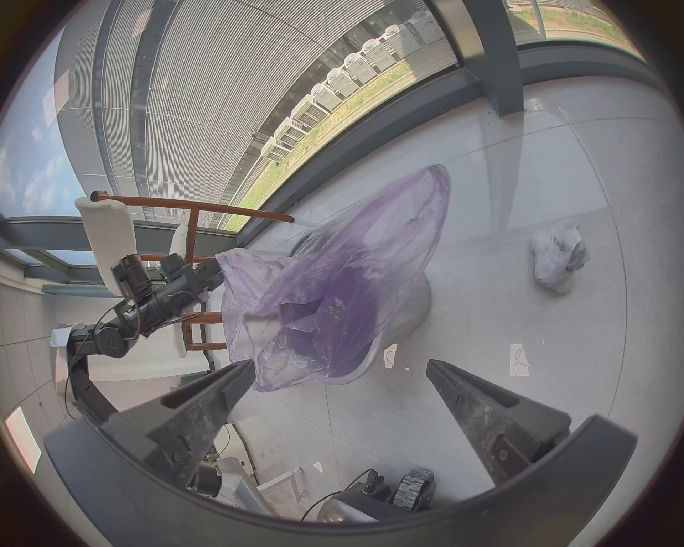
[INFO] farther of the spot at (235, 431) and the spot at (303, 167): the spot at (235, 431)
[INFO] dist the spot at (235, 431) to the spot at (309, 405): 220.3 cm
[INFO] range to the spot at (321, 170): 55.5 cm
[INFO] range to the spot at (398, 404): 39.8 cm
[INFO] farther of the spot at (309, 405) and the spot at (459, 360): the spot at (309, 405)
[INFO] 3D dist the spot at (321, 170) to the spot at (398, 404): 71.9 cm
